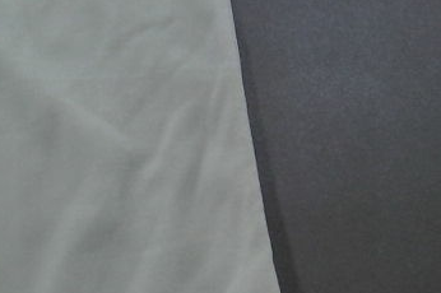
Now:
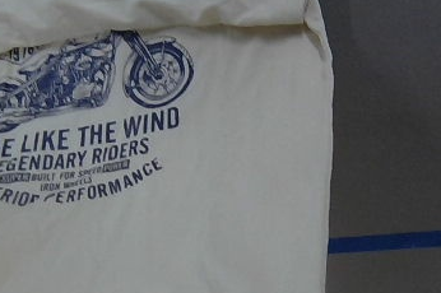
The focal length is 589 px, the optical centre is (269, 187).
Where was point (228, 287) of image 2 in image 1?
out of view
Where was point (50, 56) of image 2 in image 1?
out of view
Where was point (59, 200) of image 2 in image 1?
out of view
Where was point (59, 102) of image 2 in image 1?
out of view
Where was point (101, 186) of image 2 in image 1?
out of view
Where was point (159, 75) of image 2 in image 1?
out of view
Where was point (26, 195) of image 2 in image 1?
out of view
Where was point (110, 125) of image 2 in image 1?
out of view
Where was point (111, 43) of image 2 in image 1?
out of view
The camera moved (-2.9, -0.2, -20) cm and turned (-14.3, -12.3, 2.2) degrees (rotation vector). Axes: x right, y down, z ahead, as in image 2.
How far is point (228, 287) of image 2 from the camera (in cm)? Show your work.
Same point in image 1: out of view, so can't triangulate
Estimated depth ~ 31.8 cm
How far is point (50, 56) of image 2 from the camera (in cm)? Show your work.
Same point in image 1: out of view, so can't triangulate
Estimated depth ~ 40.7 cm
